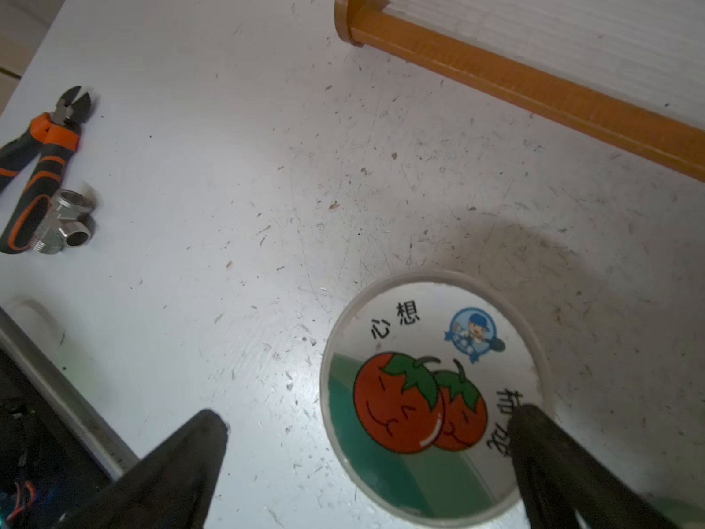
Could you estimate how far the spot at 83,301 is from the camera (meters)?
0.267 m.

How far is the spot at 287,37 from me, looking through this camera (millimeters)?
246 mm.

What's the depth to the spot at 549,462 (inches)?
3.0 in.

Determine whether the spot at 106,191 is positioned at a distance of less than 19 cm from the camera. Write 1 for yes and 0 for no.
0

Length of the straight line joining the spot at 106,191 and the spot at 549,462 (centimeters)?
35.9 cm.

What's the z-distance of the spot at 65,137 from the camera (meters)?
0.284 m.

